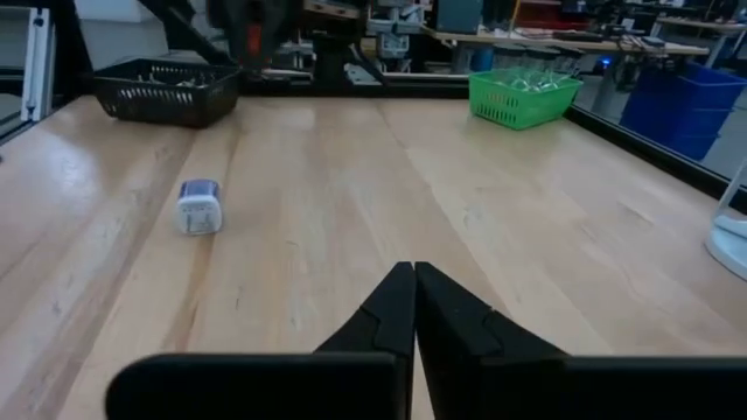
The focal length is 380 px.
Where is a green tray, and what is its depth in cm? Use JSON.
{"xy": [507, 105], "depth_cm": 52.9}
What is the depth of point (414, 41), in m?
2.144
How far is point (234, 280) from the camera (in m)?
0.246
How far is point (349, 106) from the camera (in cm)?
58.0
